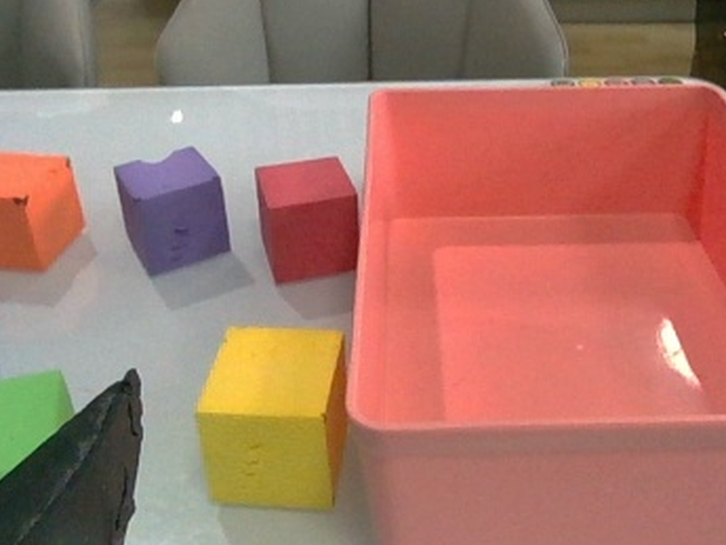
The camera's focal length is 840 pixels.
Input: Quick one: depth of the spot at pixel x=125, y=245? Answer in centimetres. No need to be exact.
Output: around 62 cm
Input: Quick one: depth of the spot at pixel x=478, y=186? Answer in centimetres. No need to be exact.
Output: around 61 cm
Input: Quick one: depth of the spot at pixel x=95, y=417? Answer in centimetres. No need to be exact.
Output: around 9 cm
